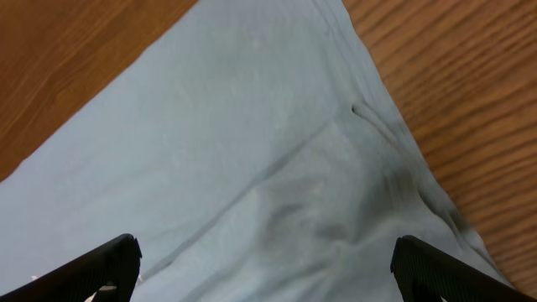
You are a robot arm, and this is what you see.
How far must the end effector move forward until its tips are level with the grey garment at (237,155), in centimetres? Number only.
11.4
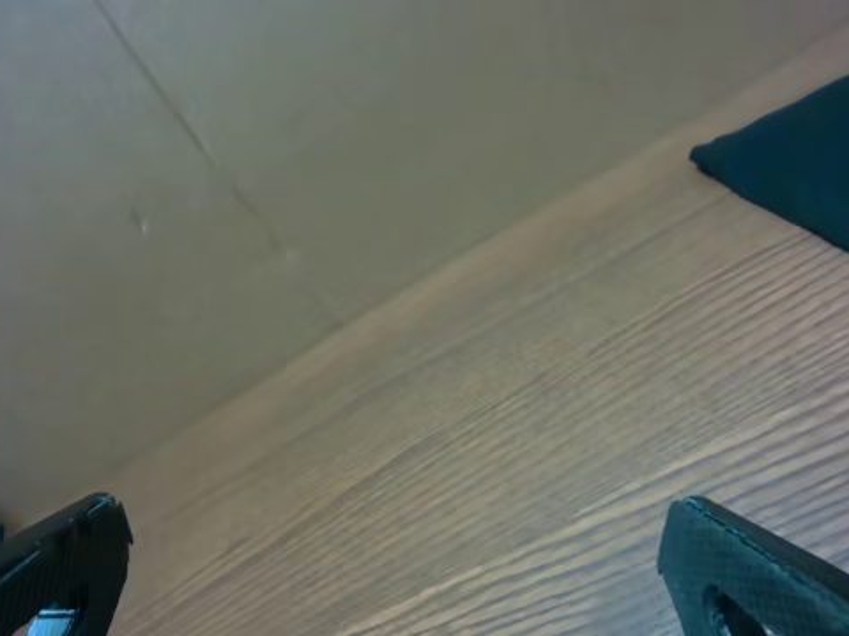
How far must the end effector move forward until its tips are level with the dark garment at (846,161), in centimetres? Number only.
31.8
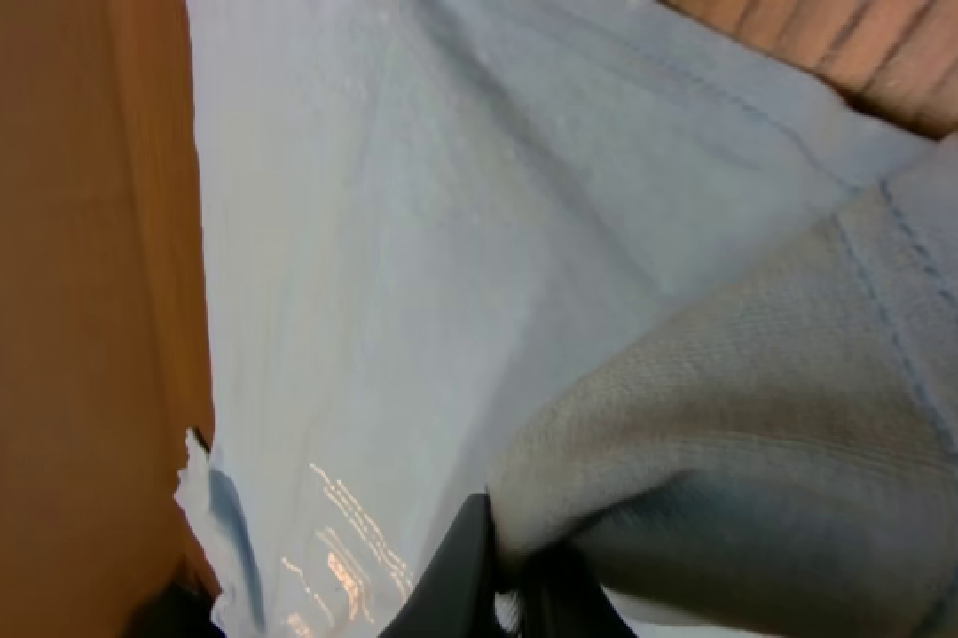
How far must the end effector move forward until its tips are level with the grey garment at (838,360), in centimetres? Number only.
1.8
